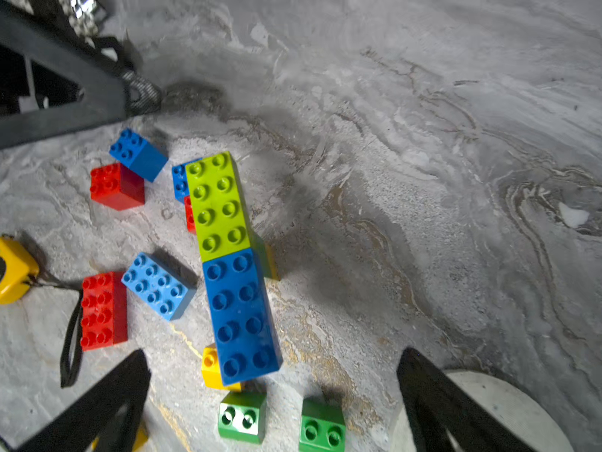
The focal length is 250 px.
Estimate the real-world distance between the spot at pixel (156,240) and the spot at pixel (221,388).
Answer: 0.150 m
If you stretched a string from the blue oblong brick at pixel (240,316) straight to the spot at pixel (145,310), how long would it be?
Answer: 0.159 m
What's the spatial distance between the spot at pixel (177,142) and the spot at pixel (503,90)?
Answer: 0.345 m
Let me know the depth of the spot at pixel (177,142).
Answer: 0.280 m
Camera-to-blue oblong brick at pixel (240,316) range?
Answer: 0.141 m
